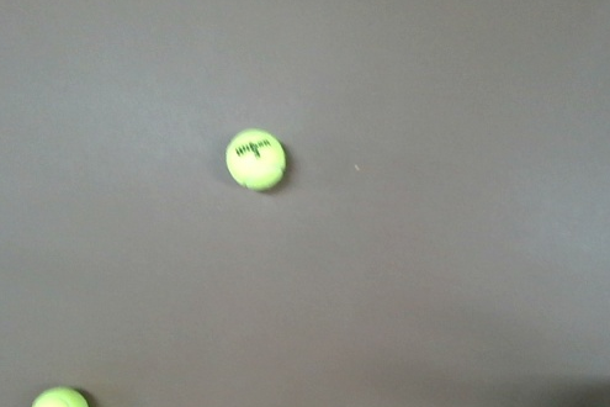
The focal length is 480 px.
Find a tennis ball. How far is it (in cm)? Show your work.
Location: (254, 153)
Edges: (234, 138), (277, 181)
Apparent size = √((277 − 234)² + (181 − 138)²) = 61 px
Physical size ≈ 7.1 cm
Distance from the camera = focal length × physical size ÷ apparent size = 480 × 7.1 ÷ 61 = 55.9 cm
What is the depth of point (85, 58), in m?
0.609
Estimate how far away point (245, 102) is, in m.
0.603
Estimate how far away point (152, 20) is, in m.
0.599
